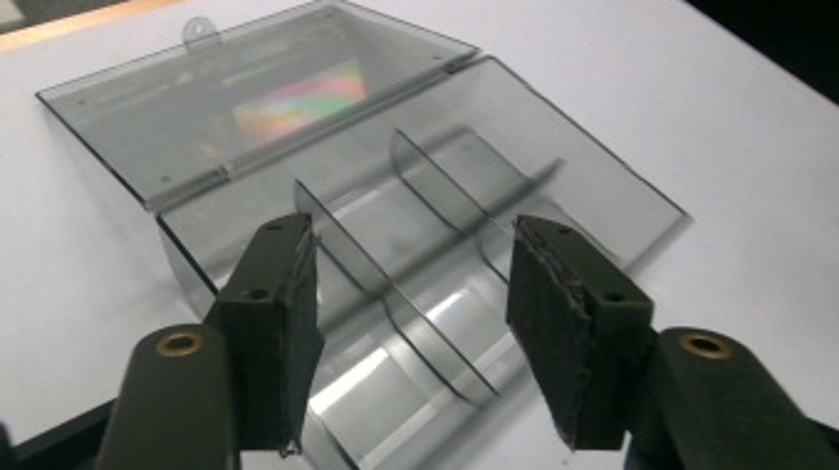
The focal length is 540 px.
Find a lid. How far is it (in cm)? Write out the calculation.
Pixel: (194, 112)
Edge pixels: (94, 152), (427, 32)
Size in the image = sqrt((427 - 94)^2 + (152 - 32)^2) = 354 px
Physical size: about 17.7 cm
Depth = focal length * physical size / size in the image = 540 * 17.7 / 354 = 27.0 cm
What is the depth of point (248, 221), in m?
0.228
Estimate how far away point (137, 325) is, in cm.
21.0
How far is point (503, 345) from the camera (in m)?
0.232
